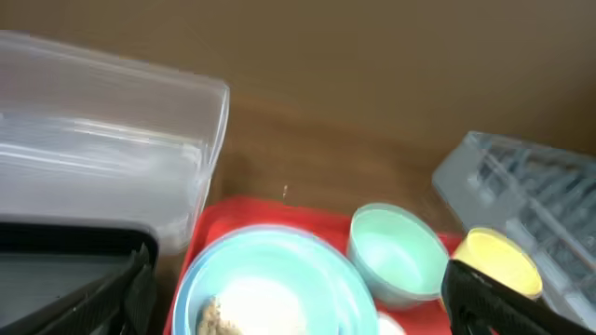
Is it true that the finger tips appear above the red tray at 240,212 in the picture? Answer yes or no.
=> no
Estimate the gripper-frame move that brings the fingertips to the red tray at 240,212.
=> 2.7 inches to the left, 5.3 inches down and 9.1 inches forward
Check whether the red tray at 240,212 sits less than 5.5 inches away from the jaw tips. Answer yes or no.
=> no
